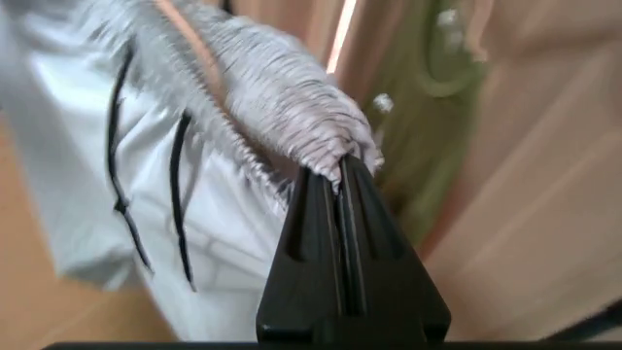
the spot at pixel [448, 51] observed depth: 462 millimeters
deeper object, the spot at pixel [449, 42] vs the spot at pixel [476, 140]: the spot at pixel [476, 140]
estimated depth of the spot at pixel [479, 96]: 487 millimeters
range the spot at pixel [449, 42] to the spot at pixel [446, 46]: 6 millimeters
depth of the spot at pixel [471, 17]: 432 millimeters
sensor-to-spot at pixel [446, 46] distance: 460 millimeters
